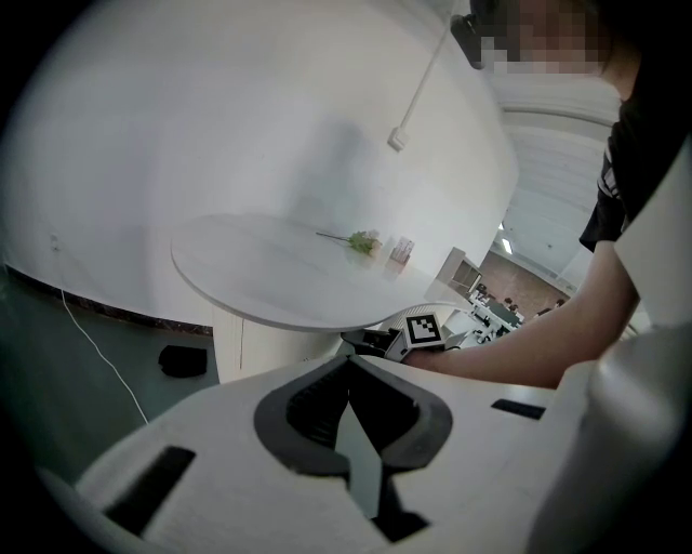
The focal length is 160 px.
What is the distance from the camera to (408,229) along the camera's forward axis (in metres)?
1.012

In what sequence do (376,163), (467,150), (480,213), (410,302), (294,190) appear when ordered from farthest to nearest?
(480,213) > (467,150) > (376,163) > (294,190) > (410,302)

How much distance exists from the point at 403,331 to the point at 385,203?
0.780 m

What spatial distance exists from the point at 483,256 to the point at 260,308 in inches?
101.70

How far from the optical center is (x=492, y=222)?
1.541 meters

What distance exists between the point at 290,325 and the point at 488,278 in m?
6.532

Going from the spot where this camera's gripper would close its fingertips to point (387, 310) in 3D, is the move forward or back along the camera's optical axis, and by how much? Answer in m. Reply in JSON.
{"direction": "forward", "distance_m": 0.188}

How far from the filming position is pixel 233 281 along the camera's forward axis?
18.3cm

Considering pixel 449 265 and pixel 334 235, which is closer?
pixel 334 235

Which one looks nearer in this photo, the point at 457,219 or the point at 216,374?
the point at 216,374

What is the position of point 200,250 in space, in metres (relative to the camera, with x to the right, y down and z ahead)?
(-0.230, -0.041, 0.203)

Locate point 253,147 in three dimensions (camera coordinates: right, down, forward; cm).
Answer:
(-36.3, -50.0, 48.2)

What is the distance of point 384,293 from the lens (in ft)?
1.201

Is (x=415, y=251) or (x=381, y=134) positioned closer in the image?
(x=381, y=134)

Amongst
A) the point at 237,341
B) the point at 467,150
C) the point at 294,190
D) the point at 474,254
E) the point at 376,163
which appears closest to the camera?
the point at 237,341

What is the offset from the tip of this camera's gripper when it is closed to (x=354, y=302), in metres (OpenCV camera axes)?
(0.004, -0.009, 0.163)

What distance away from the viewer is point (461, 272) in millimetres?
1439

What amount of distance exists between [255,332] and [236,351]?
0.356 ft

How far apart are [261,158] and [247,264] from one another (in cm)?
56.0

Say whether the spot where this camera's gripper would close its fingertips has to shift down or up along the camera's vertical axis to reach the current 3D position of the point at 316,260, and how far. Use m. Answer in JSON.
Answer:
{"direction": "up", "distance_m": 0.092}

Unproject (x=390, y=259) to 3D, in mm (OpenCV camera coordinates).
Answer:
(244, -97, 891)

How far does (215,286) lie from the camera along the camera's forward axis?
0.528 feet

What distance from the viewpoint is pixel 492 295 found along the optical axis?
4.381m

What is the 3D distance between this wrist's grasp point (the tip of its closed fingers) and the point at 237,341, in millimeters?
315

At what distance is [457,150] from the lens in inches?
33.84

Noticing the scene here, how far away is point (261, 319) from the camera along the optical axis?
15.8cm

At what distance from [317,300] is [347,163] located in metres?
0.706
